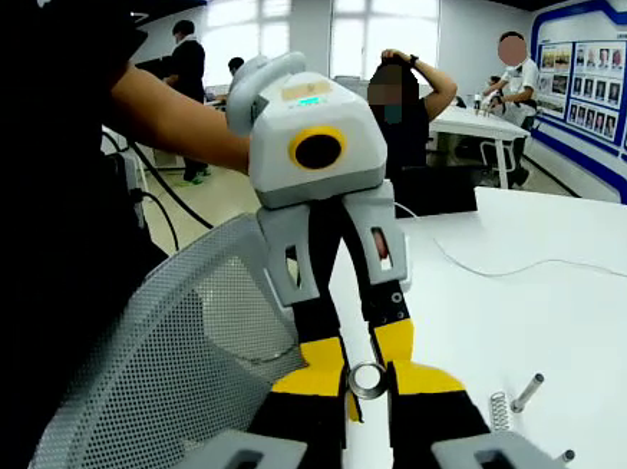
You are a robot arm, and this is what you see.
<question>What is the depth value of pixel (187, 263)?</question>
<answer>roughly 10.3 in</answer>
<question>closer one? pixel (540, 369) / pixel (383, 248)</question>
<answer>pixel (383, 248)</answer>
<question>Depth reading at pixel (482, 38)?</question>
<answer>roughly 129.4 in</answer>
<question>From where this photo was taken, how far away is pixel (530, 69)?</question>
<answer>roughly 70.9 in</answer>
